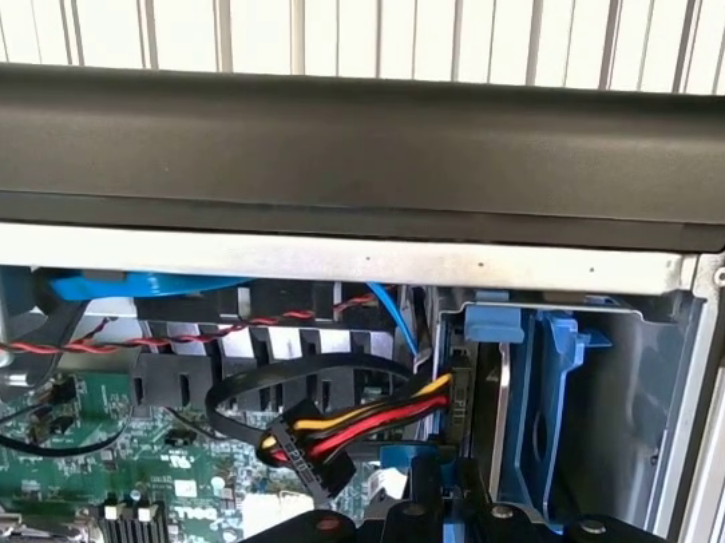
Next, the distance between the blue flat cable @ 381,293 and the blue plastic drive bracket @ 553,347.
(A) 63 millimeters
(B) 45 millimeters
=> A
